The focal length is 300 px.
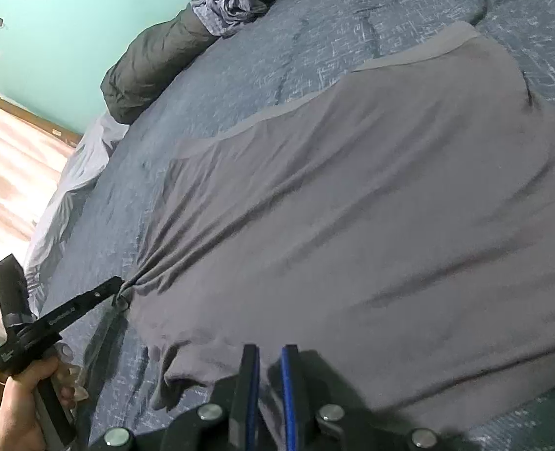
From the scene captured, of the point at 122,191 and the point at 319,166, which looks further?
the point at 122,191

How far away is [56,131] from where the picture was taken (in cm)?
155.8

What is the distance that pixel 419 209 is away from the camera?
0.128 metres

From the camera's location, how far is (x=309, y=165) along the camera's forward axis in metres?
0.196

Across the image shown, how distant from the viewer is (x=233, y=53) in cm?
57.5

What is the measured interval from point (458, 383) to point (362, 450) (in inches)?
1.97

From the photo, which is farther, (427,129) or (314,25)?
(314,25)

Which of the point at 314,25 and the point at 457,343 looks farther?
the point at 314,25

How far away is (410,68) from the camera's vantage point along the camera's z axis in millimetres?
177

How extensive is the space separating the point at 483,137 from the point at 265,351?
0.515 ft

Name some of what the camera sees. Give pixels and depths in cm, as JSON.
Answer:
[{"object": "rolled duvet", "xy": [153, 69], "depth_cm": 90.1}]

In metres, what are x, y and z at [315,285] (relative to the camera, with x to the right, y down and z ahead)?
(0.019, 0.029, 0.145)

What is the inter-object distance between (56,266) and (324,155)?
1053mm

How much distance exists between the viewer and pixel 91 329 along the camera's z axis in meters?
0.330

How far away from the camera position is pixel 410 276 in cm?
11.5

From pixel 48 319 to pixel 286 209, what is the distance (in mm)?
241

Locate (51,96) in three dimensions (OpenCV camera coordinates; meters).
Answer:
(-1.371, -0.886, 1.361)

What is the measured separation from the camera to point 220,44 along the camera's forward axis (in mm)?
766
